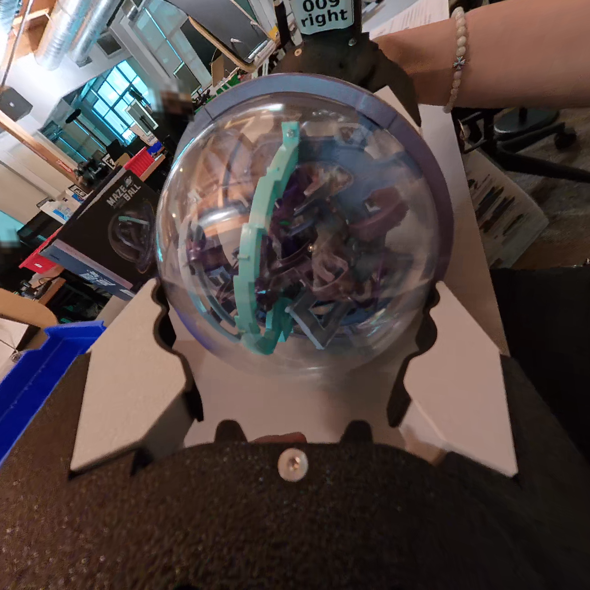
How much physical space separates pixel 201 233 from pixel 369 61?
17.8 centimetres

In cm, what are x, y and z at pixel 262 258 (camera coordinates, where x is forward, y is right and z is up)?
(9.7, -1.3, 1.4)

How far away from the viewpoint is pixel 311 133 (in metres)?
0.10

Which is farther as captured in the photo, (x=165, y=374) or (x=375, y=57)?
(x=375, y=57)

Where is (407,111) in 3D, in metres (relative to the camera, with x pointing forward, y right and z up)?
(0.161, 0.073, 0.119)

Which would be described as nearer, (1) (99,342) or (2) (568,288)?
(1) (99,342)

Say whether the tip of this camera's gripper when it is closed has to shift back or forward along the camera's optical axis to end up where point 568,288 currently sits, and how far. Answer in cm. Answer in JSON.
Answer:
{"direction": "forward", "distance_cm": 5.7}

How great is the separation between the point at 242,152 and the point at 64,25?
26.452 ft

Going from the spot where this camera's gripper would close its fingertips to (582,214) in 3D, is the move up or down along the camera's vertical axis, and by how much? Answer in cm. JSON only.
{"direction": "up", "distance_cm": 26.3}

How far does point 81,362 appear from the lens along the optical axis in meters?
0.08

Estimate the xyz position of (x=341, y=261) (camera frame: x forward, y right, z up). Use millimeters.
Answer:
(100, 19, 13)

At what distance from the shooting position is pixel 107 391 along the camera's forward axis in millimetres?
68

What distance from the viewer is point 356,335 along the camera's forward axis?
0.368 ft

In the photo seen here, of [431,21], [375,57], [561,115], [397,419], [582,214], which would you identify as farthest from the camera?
[561,115]

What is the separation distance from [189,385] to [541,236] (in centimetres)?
122.9

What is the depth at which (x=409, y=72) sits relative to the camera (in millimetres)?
217

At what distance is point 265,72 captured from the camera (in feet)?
3.34

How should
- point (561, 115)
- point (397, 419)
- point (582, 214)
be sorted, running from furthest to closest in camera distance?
point (561, 115) → point (582, 214) → point (397, 419)

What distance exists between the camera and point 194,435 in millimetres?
231

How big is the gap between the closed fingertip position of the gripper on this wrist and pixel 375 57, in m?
0.16

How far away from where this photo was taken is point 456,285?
0.589 ft

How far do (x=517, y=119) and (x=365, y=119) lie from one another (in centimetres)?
165.2

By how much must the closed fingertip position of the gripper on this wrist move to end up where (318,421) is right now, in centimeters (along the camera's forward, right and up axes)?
(2.4, 1.7, -10.5)

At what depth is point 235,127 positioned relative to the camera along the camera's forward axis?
0.10m

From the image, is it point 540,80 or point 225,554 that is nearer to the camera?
point 225,554

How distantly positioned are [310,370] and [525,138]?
54.71 inches

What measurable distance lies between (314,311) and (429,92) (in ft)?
0.83
